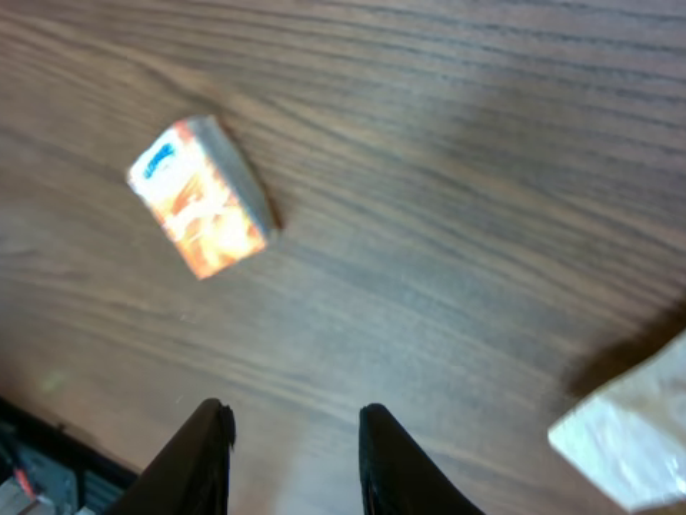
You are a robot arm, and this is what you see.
Estimate the camera's range to the spot at pixel column 167, row 218.
Answer: Approximately 0.241 metres
Estimate the camera's range to the spot at pixel column 675, row 193.
Answer: Approximately 0.196 metres
Estimate the camera's range to the spot at pixel column 243, row 485.
Answer: Approximately 0.369 metres
Estimate the camera's range to the spot at pixel column 476, row 180.
Answer: Approximately 0.216 metres
Estimate the camera's range to the spot at pixel column 290, row 471.
Answer: Approximately 0.343 metres
Estimate the camera's range to the spot at pixel column 508, row 152.
Answer: Approximately 0.207 metres
What is the distance between the camera and the spot at pixel column 225, row 316?
Answer: Approximately 0.298 metres
